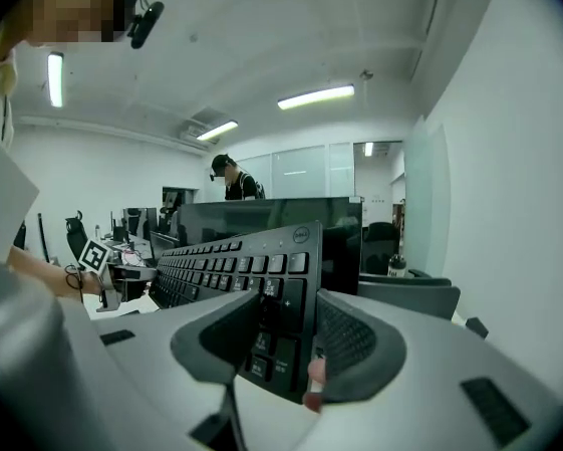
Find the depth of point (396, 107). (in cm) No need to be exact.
About 180 centimeters.

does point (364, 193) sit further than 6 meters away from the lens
no

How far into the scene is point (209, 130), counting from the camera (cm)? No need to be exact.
Depth: 272 centimeters.

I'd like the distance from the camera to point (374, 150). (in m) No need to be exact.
Around 2.39 meters.

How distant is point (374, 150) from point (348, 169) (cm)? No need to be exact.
Somewhere around 73 centimeters.

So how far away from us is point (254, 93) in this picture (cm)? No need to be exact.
The camera is 249 centimeters from point (254, 93).

